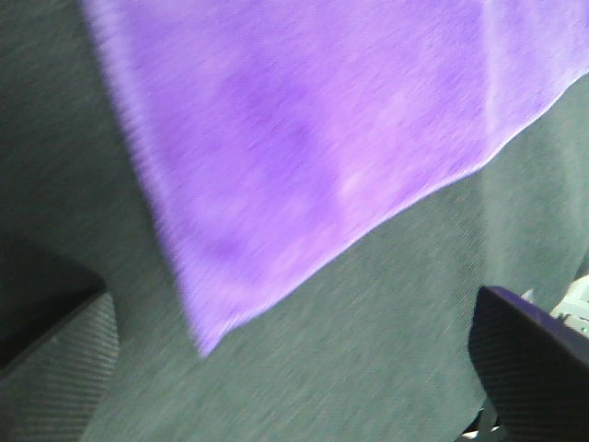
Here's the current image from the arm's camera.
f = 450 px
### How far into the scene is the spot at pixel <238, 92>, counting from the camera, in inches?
5.2 inches

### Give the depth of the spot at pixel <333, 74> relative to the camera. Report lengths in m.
0.155 meters

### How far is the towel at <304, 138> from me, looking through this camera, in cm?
15.3 centimeters

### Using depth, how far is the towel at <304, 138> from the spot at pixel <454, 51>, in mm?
87 millimeters

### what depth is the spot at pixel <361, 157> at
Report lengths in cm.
17.3 centimeters

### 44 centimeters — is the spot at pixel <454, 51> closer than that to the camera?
yep

